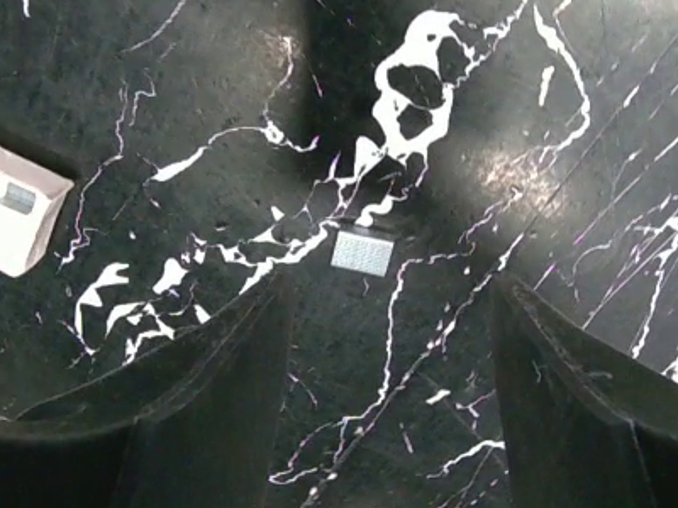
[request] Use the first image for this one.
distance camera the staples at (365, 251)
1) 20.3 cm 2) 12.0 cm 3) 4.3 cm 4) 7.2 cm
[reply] 1
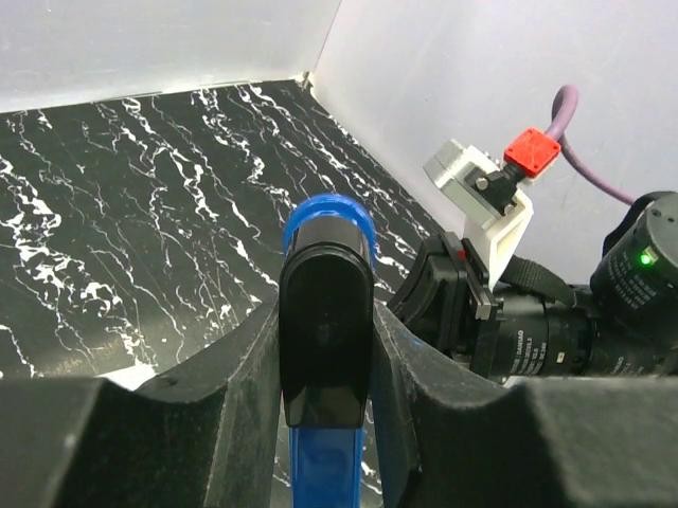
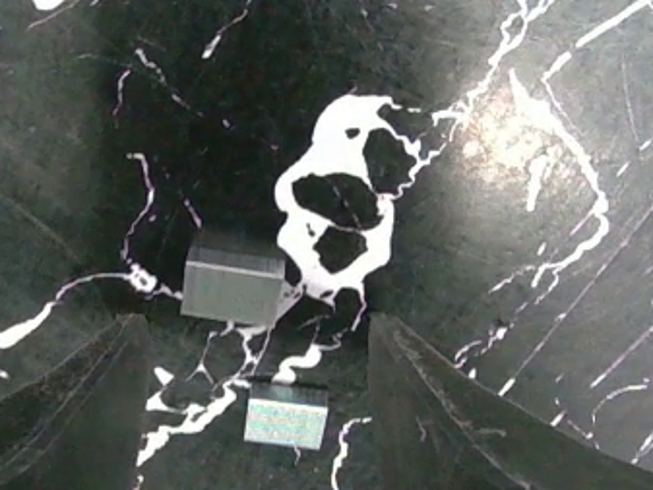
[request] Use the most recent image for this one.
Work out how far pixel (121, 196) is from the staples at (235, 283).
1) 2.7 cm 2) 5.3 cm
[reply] 1
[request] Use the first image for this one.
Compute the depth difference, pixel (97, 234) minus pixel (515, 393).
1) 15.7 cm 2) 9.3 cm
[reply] 2
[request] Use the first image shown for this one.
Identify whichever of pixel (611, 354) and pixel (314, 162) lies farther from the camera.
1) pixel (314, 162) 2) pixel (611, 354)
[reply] 1
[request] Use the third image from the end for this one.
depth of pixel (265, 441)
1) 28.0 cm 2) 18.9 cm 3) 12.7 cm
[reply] 3
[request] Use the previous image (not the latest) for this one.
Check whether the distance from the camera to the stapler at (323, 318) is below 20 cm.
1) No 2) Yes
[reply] 2
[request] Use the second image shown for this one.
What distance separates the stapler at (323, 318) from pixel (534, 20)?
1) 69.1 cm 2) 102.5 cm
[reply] 1
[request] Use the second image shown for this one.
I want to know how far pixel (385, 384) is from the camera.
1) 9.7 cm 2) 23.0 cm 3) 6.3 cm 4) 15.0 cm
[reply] 1
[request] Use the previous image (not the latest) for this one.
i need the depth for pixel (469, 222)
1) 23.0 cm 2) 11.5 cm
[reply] 1
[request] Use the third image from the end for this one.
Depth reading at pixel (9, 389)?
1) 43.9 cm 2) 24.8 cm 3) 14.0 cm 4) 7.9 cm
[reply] 2
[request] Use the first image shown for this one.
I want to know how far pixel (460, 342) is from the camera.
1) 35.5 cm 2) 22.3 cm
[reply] 2
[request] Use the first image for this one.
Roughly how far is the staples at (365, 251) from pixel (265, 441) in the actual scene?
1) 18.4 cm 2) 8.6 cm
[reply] 2
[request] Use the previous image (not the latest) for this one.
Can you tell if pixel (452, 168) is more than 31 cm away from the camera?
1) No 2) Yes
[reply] 1
